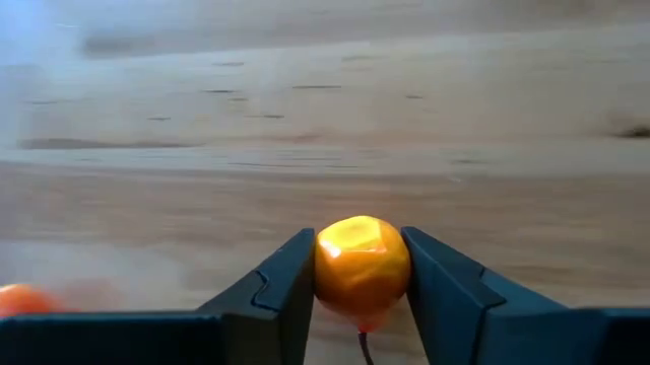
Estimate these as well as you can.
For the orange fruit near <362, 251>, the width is 0.028 metres.
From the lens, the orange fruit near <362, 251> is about 0.086 metres away.
